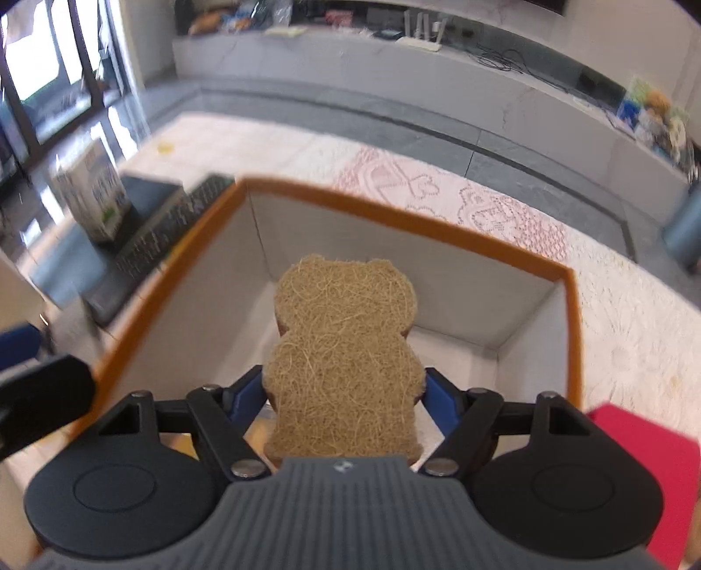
depth to pixel (x=150, y=164) (inches) = 15.5
estimated depth of pixel (x=423, y=127) (inches) = 48.4
depth reading for pixel (x=105, y=211) (inches) = 11.2
point-to-point distance pixel (x=410, y=86)–pixel (x=570, y=341) (inches) = 59.0
pixel (x=375, y=65) depth estimate (inches) = 48.8
pixel (x=570, y=341) camera range (inches) = 5.5
pixel (x=288, y=372) to pixel (x=105, y=211) dist (inches) = 12.9
pixel (x=150, y=164)–pixel (x=375, y=65) distance (inches) = 50.5
